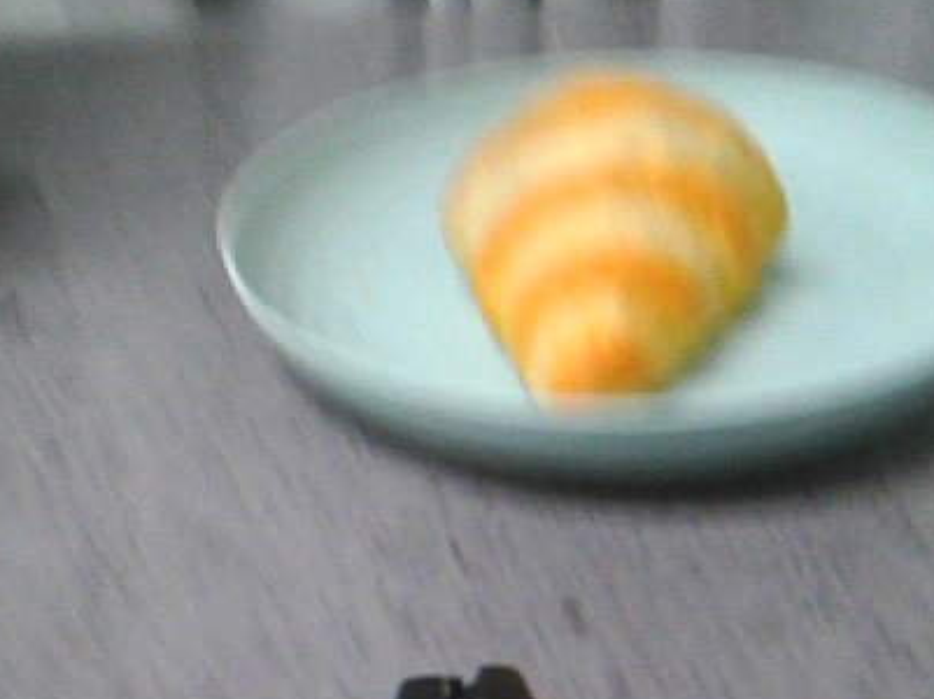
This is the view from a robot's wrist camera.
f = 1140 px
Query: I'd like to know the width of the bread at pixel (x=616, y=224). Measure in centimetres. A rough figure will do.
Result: 8 cm.
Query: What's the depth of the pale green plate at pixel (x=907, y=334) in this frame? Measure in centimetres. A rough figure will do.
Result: 27 cm.
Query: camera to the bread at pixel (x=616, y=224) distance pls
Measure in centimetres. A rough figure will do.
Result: 25 cm.
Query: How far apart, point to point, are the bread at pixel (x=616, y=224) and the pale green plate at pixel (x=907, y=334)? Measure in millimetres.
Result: 76 mm.
